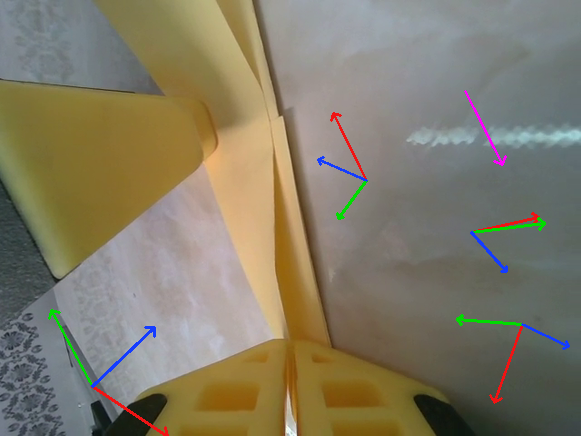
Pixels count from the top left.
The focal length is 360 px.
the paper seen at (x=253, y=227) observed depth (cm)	10
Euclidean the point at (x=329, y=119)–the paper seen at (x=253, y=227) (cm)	4
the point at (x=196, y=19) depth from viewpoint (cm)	9
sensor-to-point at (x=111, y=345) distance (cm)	29
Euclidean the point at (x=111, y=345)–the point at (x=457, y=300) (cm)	31
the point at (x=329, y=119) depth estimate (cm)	7
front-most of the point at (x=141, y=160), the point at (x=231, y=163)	point at (x=141, y=160)
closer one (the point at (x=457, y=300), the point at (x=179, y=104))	point at (x=457, y=300)
